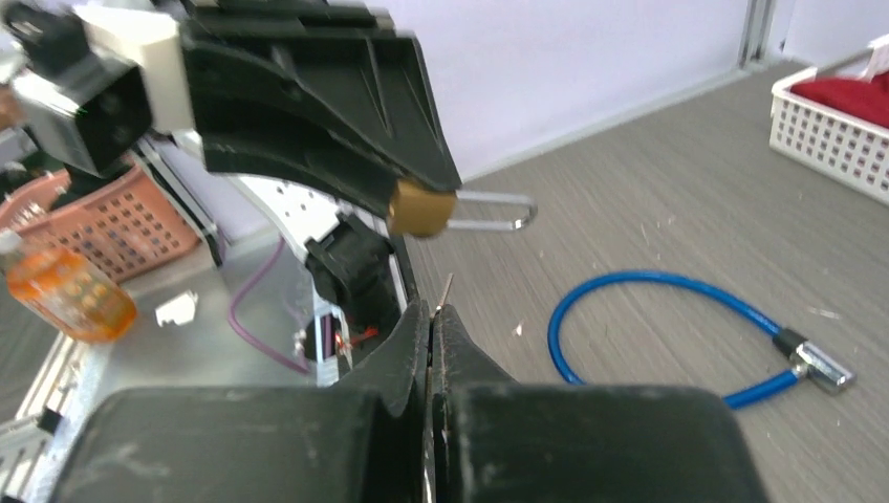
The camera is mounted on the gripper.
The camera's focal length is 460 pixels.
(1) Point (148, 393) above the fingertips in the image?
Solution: no
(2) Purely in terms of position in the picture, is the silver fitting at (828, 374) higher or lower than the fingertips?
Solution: lower
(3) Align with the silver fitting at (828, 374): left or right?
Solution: right
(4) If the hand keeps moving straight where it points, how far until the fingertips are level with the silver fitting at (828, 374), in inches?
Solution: roughly 3.2 inches
